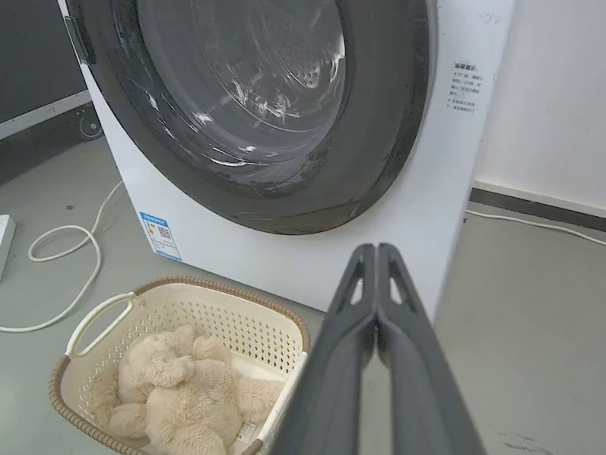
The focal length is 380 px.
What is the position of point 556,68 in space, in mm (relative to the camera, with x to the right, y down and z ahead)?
(543, -347, 726)

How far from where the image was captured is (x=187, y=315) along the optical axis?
66.4cm

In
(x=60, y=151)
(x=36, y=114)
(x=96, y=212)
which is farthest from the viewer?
(x=60, y=151)

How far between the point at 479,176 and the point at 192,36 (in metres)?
0.75

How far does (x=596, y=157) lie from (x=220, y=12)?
2.765 feet

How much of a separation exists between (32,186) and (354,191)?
1139mm

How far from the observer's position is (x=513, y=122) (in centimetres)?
83.2

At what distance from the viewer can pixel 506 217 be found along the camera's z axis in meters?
0.94

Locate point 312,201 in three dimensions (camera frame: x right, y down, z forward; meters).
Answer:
(0.013, -0.035, 0.493)

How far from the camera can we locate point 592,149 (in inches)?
30.36

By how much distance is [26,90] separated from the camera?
118.3 centimetres

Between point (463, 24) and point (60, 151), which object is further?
point (60, 151)

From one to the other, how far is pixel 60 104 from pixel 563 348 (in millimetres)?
1516

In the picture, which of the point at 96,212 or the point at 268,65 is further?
the point at 96,212

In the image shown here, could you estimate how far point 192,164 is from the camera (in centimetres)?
58.0

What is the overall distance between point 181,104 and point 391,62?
35.3cm

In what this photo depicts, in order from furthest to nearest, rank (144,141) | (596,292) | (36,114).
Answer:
(36,114) → (596,292) → (144,141)

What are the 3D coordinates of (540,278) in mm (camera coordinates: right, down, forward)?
(536, 114, 770)

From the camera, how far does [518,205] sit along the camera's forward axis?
3.072 ft

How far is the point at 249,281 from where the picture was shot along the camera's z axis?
762 mm

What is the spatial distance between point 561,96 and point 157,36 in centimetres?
79.4

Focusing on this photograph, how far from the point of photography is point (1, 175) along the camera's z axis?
4.182 ft

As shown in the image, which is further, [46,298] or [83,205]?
[83,205]
